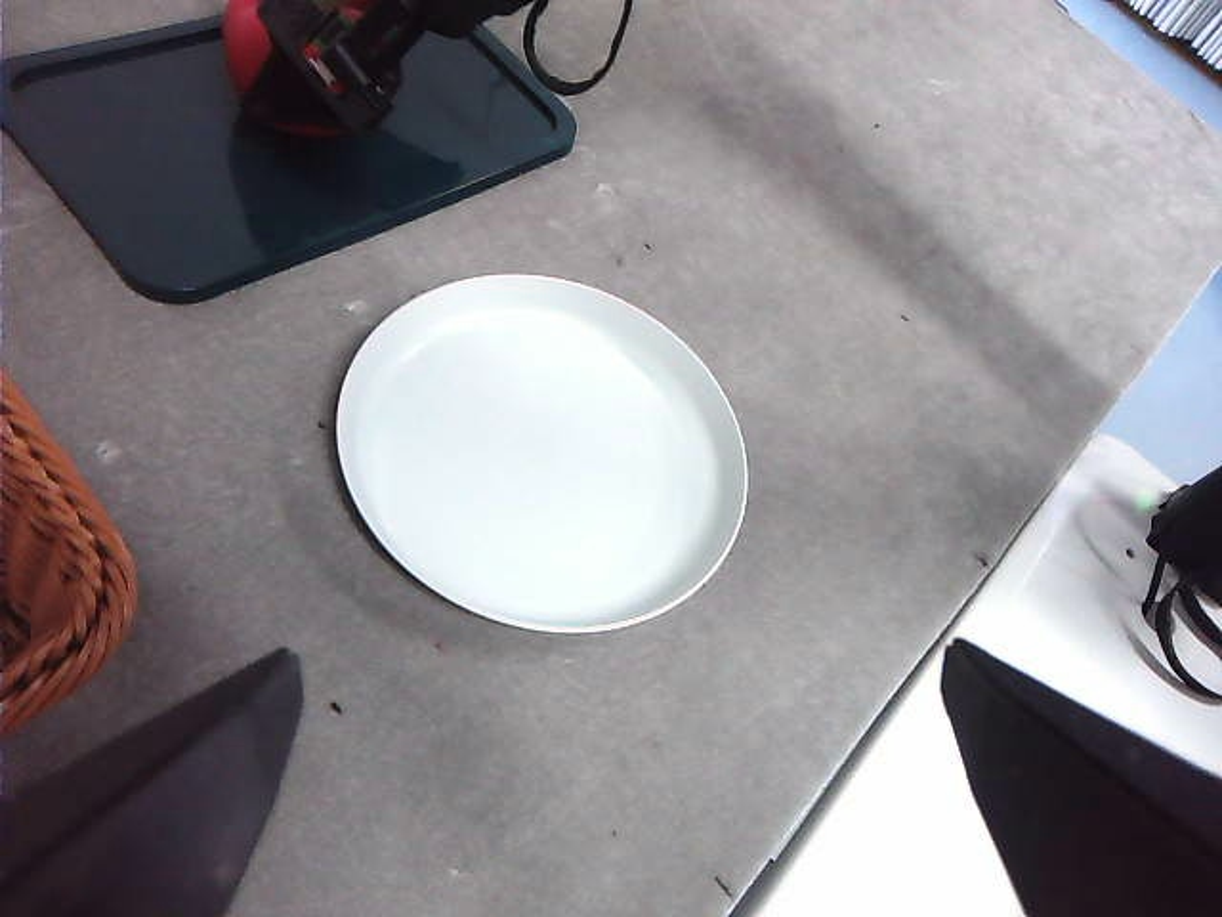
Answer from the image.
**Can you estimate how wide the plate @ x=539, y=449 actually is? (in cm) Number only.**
18.8

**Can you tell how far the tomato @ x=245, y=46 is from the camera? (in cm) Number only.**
41.3

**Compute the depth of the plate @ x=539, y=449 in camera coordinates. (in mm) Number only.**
403

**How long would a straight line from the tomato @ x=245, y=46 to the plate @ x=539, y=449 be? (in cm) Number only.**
23.7

